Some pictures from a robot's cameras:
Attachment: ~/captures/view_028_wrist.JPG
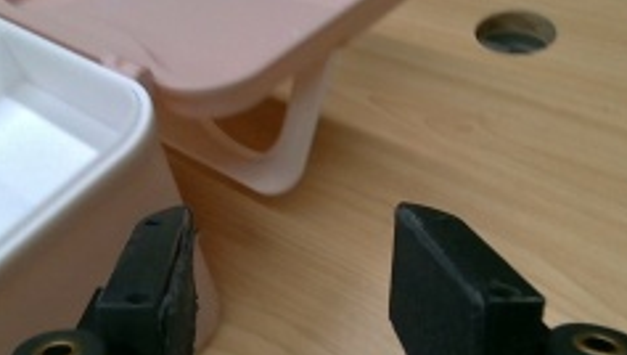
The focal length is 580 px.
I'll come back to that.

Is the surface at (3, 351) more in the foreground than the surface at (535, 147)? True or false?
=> True.
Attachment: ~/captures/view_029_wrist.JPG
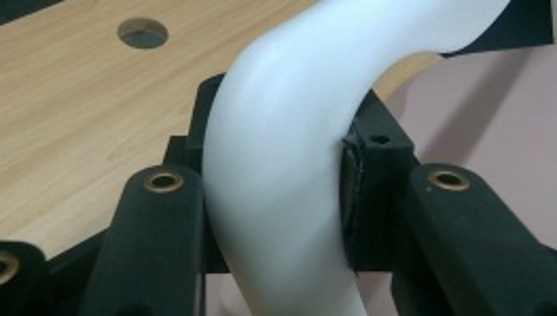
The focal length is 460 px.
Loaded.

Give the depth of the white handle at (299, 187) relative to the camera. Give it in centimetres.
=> 8.8cm.
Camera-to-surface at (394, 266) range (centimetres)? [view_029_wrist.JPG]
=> 8.7cm.
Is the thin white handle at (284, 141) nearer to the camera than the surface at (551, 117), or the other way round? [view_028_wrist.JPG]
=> The thin white handle at (284, 141).
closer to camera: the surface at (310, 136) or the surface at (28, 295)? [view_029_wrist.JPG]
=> The surface at (28, 295).
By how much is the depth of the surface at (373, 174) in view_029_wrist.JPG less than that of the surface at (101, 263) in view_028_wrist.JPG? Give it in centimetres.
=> 9.6cm.
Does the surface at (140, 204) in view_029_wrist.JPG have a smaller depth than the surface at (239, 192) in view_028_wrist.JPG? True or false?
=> True.
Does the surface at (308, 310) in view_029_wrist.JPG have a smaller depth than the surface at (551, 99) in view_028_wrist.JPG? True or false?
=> True.
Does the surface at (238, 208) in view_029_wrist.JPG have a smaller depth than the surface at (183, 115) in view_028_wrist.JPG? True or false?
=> True.
